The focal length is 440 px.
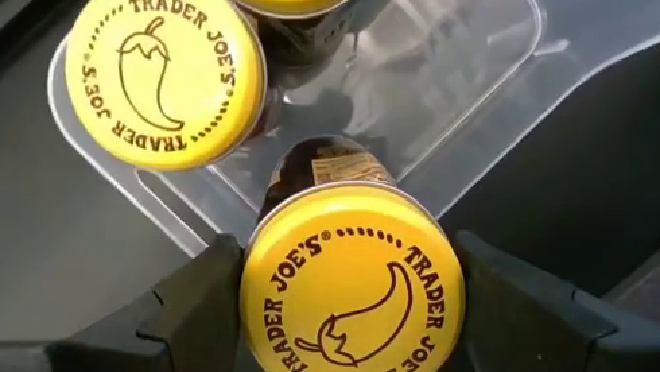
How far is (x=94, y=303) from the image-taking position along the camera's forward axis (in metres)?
0.222

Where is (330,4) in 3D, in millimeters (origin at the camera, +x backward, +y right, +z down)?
(-97, 0, -41)

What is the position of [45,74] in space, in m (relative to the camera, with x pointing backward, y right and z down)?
(-0.203, -0.139, -0.054)

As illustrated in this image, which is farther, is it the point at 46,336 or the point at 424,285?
the point at 46,336

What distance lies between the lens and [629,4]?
16.6 cm

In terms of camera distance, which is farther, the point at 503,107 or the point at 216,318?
the point at 503,107

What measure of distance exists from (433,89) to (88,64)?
0.543ft

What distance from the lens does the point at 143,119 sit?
9.3cm

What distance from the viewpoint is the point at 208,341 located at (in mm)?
72

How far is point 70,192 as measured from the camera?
8.35 inches

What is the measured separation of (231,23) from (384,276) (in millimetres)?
62

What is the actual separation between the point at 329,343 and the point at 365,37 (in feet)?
0.529

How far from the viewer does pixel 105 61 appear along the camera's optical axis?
0.091 meters

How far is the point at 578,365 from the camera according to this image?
0.063m

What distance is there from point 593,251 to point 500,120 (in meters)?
0.090

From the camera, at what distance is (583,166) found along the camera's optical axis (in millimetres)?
235

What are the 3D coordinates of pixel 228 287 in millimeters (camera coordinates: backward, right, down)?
(-82, -19, 19)

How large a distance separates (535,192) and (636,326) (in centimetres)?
18.2

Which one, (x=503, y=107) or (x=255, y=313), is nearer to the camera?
(x=255, y=313)

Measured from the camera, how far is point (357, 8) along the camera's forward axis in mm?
209

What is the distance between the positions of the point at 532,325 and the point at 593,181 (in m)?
0.196
